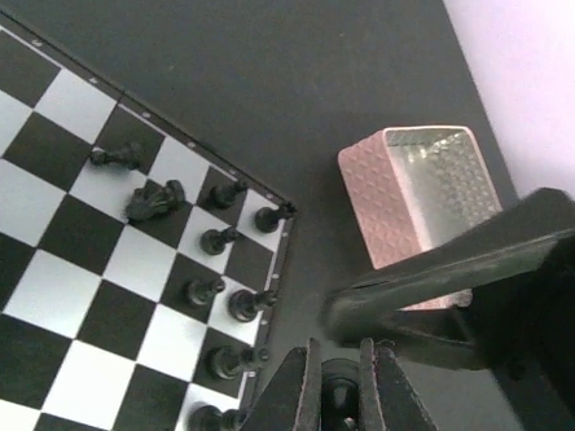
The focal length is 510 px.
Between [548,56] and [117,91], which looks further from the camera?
[548,56]

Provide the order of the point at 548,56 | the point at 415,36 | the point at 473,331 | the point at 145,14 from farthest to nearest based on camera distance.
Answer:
the point at 548,56
the point at 415,36
the point at 145,14
the point at 473,331

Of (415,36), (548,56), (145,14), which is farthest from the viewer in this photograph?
(548,56)

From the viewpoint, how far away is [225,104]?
36.9 cm

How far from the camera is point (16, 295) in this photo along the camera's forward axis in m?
0.232

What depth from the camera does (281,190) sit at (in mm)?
380

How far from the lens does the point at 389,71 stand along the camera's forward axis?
0.544 meters

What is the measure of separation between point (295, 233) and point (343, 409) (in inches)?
10.67

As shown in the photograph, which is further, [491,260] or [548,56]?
[548,56]

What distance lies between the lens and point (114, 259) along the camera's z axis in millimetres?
265

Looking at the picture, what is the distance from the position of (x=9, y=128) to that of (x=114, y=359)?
0.120 meters

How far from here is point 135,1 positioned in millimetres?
344

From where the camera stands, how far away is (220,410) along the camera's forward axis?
10.68 inches

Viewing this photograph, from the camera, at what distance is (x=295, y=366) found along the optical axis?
0.080 m

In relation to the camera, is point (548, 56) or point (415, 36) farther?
point (548, 56)

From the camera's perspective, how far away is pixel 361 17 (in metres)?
0.541

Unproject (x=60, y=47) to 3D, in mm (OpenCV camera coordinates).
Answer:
(-121, -91, 281)

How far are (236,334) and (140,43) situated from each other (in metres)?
0.196

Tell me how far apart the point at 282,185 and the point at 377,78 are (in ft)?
0.697

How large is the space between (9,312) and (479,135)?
0.593 m

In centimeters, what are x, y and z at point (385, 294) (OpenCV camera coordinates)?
(2.4, 1.9, 12.3)

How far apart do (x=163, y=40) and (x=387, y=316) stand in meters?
0.282

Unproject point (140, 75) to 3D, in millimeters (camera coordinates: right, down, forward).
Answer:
(-92, -89, 328)
